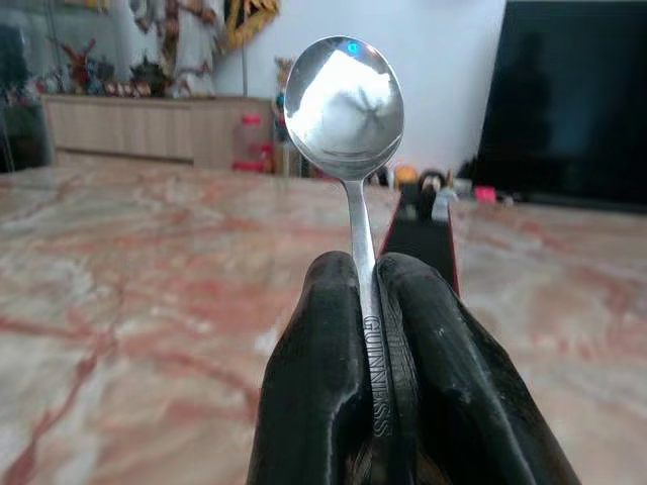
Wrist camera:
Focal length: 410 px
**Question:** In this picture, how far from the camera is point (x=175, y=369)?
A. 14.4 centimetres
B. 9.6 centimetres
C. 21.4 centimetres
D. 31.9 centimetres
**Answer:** D. 31.9 centimetres

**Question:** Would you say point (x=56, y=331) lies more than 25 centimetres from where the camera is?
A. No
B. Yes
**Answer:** B. Yes

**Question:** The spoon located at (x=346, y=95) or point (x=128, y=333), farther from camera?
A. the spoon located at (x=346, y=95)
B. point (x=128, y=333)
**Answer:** B. point (x=128, y=333)

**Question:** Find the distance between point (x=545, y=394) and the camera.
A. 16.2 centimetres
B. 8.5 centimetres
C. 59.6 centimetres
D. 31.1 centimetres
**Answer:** D. 31.1 centimetres

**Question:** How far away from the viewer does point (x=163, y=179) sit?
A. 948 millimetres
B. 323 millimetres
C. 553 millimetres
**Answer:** A. 948 millimetres

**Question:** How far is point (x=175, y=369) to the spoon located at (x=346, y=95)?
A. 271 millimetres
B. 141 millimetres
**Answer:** A. 271 millimetres

